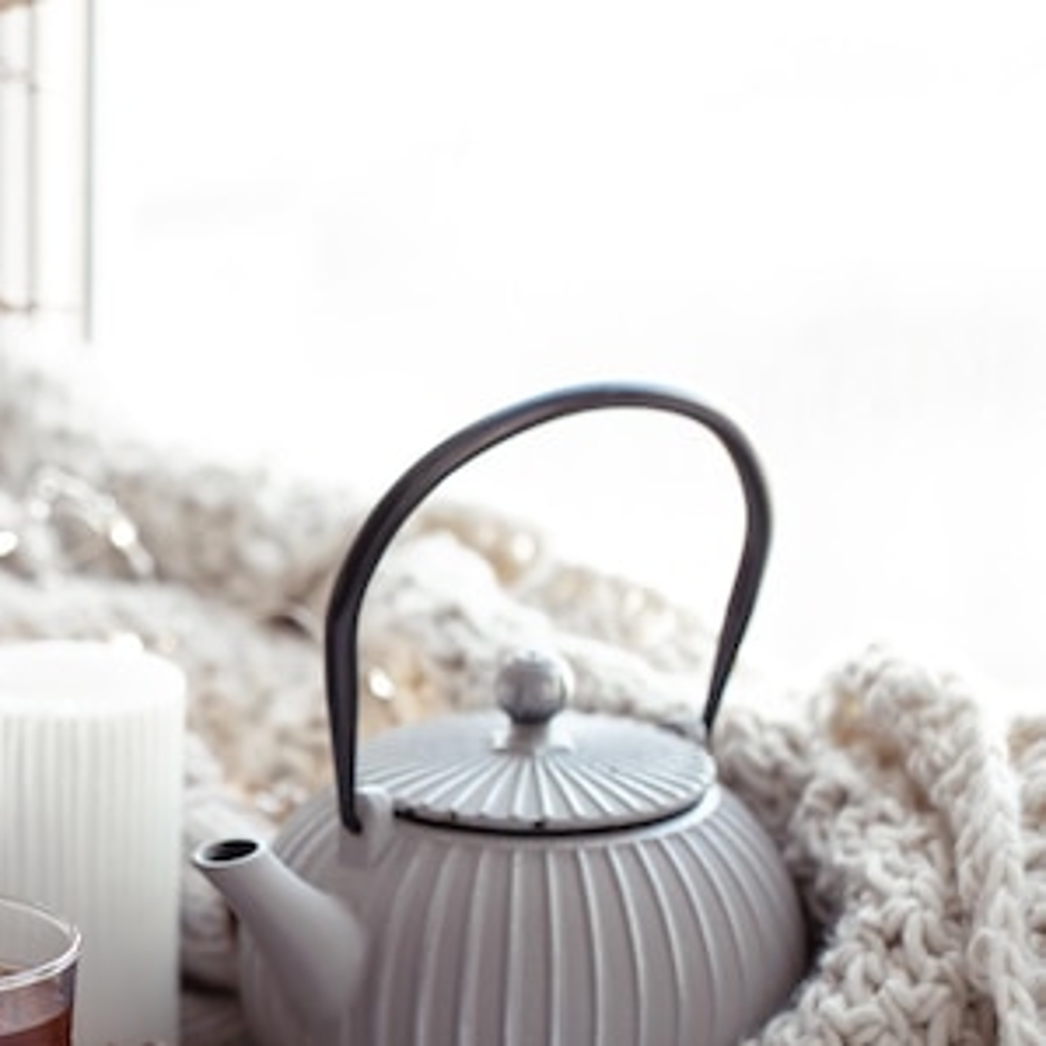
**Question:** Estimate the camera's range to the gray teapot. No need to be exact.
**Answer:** 1091 mm

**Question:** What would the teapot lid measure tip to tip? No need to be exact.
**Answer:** 90 mm

